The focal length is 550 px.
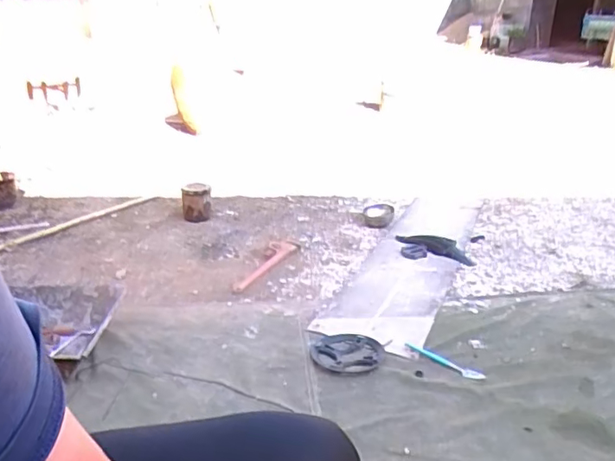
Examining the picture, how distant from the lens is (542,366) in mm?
1278

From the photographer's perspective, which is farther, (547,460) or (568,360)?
(568,360)

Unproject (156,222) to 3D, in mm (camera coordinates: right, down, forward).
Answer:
(-606, -31, 2198)

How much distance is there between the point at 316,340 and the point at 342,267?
0.449 metres

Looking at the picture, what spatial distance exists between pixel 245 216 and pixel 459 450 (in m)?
1.452

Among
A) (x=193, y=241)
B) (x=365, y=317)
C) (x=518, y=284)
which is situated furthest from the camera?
(x=193, y=241)

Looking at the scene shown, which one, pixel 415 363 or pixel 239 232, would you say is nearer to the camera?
pixel 415 363

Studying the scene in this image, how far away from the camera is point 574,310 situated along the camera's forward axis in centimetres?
146.7

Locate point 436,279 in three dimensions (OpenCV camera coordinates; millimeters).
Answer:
(395, 151, 1679)

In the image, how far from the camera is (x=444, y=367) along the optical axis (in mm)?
1276

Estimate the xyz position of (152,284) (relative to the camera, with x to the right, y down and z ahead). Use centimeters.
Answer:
(-49.0, 17.0, 174.2)

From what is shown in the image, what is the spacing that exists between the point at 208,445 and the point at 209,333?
0.991 metres

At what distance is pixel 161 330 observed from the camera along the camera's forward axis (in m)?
1.415

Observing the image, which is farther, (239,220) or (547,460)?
(239,220)

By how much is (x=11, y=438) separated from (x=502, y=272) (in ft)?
5.364

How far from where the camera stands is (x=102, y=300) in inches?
54.40

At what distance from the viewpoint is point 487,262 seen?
1735 mm

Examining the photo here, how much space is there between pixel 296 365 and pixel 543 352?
0.597 meters

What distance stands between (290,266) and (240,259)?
193 mm

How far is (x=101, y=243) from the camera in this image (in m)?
2.041

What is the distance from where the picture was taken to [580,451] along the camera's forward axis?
1034mm

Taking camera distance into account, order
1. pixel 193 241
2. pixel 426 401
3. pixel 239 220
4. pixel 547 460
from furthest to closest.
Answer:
pixel 239 220 → pixel 193 241 → pixel 426 401 → pixel 547 460

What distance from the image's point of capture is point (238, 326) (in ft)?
4.798
